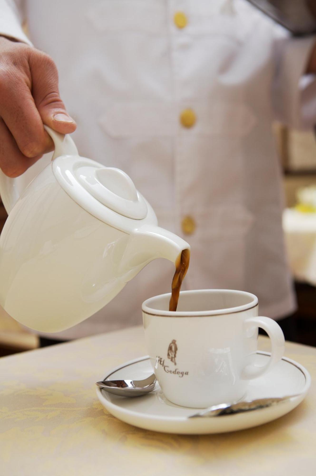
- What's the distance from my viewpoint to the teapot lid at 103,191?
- about 0.527 metres
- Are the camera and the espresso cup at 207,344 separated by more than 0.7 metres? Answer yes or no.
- no
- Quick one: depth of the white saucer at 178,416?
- about 0.485 metres
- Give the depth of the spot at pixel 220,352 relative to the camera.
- about 0.507 metres
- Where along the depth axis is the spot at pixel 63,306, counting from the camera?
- about 0.550 metres
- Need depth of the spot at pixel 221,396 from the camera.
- about 0.515 metres
